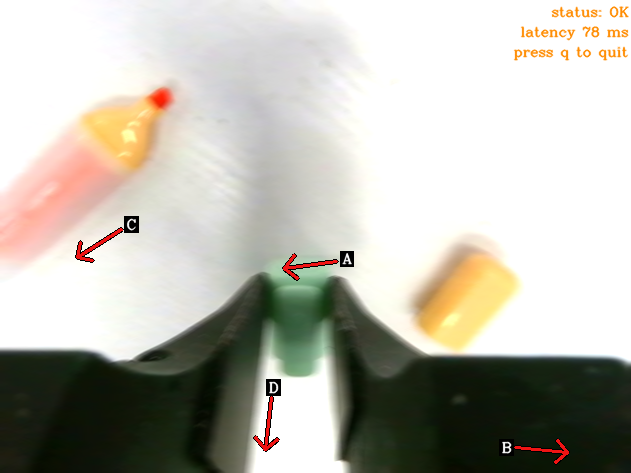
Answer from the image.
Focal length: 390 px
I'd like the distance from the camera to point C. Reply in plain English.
Looking through the camera, point C is about 6.1 in away.
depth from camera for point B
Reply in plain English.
The camera's distance to point B comes out to 1.2 in.
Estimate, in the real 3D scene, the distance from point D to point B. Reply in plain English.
The distance separating point D and point B is roughly 8.1 in.
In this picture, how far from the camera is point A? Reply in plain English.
Measured from the camera, point A is 5.5 in away.
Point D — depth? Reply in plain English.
The distance between the lens and point D is 8.1 in.
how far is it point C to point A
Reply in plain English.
Point C and point A sit about 3.4 in from each other.
